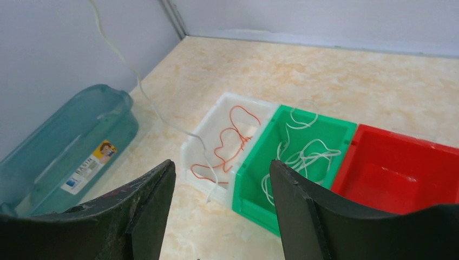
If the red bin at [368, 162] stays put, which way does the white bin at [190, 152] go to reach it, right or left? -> Right
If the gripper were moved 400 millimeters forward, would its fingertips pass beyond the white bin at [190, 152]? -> Yes
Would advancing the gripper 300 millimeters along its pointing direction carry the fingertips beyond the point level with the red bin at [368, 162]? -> Yes
